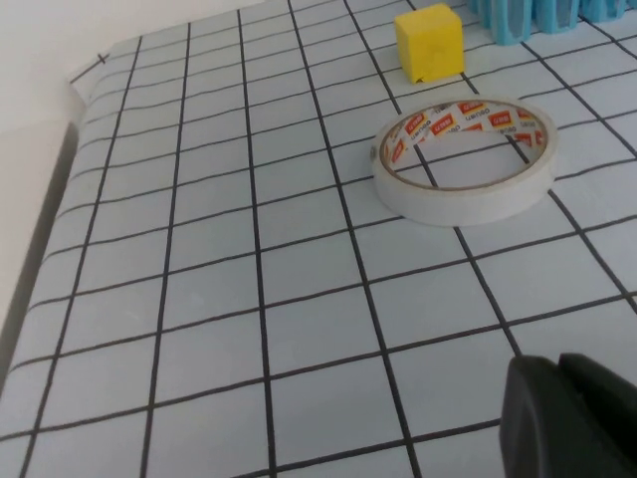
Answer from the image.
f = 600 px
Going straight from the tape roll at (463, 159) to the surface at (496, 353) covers 13.8 centimeters.
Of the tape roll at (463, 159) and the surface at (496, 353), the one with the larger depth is the tape roll at (463, 159).
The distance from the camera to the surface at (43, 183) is 56.7 centimeters.
